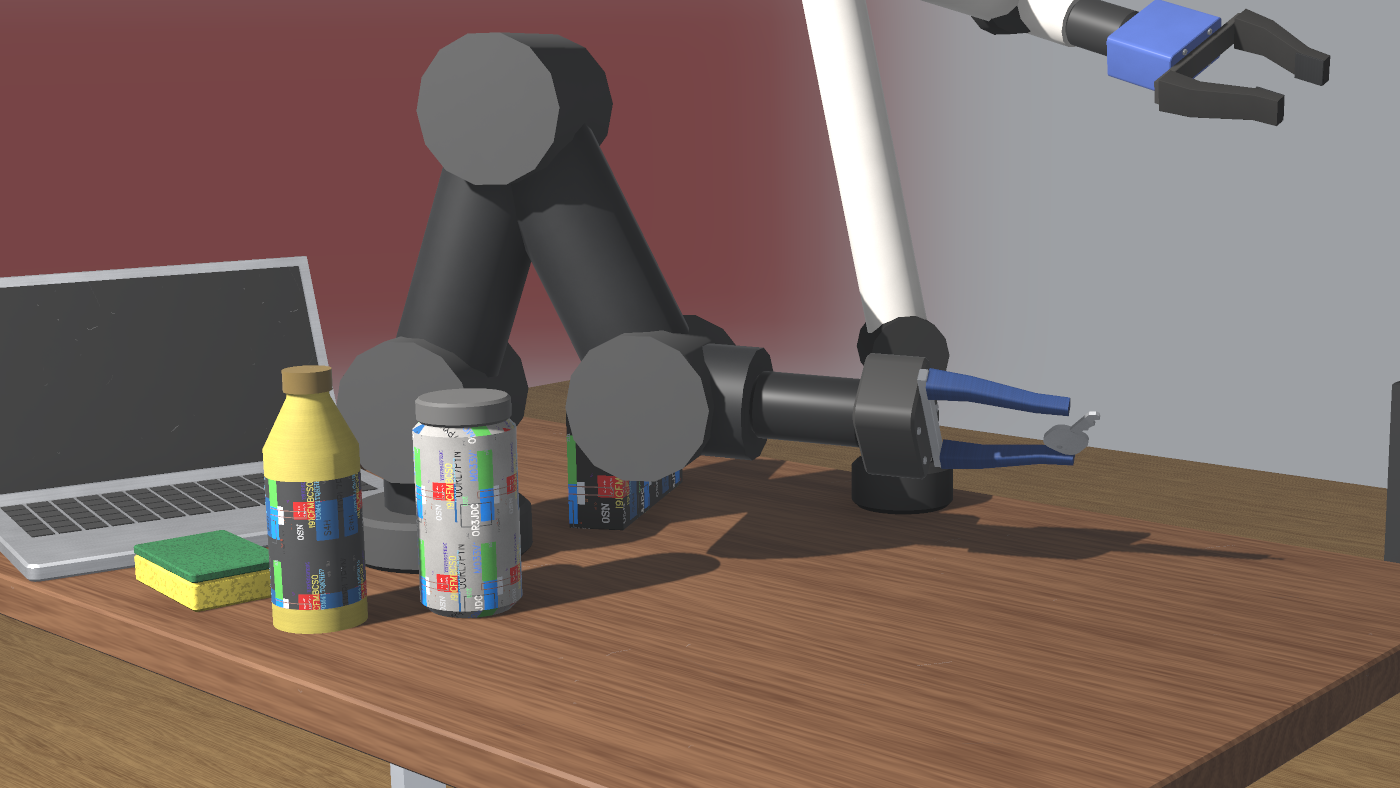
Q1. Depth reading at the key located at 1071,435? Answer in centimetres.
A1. Approximately 118.6 cm.

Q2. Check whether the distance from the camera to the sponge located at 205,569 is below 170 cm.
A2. yes

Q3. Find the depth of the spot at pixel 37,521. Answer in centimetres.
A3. Close to 138.1 cm.

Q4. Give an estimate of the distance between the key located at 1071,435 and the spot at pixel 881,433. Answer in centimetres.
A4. That's roughly 12.1 cm.

